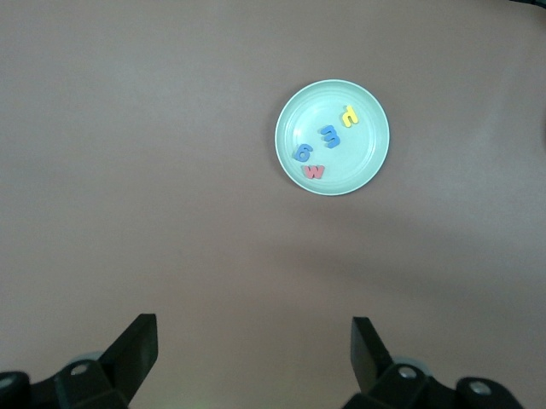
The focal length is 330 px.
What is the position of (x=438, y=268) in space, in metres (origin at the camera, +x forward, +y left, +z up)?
(0.640, -0.316, -0.118)

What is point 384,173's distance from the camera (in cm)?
61.1

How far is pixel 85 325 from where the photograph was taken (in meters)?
0.669

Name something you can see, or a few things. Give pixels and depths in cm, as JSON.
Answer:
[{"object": "green plate", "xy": [364, 162], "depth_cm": 59.8}]

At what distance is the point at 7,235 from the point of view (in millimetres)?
640

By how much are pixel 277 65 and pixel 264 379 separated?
2.033ft

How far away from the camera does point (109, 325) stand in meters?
0.669

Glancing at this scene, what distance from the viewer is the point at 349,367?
0.678 m

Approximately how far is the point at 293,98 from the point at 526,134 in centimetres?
43.0

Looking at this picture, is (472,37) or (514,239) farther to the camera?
(514,239)

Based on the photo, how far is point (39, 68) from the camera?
0.589 m

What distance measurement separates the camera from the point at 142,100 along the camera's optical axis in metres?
0.596

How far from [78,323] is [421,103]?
79.2 centimetres

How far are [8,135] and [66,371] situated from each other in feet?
2.252

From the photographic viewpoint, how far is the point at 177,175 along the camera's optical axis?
61.8 cm

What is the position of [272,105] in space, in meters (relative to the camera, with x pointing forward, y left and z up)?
(0.594, 0.006, 0.185)

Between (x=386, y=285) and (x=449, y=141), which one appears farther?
(x=386, y=285)
